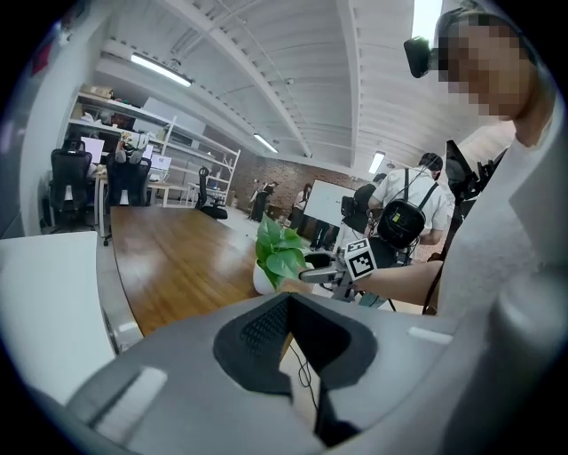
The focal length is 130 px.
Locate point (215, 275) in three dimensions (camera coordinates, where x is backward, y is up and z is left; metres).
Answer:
(-0.359, -0.143, 0.213)

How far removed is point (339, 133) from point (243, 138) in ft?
9.473

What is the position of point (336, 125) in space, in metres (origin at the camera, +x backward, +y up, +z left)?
(-2.401, 2.187, -1.061)

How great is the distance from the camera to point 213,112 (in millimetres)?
2594

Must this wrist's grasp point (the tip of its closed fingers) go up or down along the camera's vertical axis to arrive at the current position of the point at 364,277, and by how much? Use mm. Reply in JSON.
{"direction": "down", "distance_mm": 73}

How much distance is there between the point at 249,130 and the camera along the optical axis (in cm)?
344.7

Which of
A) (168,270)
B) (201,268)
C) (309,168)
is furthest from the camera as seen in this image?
(309,168)

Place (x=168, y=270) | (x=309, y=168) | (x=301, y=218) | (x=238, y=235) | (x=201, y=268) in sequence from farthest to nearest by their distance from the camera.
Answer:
(x=309, y=168) → (x=301, y=218) → (x=238, y=235) → (x=201, y=268) → (x=168, y=270)

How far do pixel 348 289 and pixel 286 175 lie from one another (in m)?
4.673

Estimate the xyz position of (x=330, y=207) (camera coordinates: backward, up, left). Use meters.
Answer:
(-2.961, 0.453, -0.980)

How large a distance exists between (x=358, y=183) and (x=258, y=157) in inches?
145.83

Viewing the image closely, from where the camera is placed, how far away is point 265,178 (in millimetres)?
4771

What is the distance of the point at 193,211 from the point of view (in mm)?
824

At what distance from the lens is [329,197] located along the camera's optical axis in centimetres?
293.9

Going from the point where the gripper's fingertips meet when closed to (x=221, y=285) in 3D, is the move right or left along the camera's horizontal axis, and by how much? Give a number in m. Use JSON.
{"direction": "left", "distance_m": 0.188}

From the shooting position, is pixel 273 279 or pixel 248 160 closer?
pixel 273 279

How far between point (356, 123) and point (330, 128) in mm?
886

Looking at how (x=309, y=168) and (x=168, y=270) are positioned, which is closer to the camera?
(x=168, y=270)

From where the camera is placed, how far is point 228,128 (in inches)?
126.28

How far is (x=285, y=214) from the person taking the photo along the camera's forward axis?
4683 millimetres

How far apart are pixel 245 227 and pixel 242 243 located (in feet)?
9.439

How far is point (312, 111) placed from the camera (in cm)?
219.3

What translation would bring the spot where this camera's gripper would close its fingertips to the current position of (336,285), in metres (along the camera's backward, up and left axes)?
(-0.211, -0.097, -0.119)

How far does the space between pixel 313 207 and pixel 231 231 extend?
2.555 meters

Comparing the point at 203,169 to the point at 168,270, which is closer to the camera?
the point at 168,270

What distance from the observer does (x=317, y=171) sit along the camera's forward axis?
421.5 centimetres

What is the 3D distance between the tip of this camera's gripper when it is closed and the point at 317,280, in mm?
231
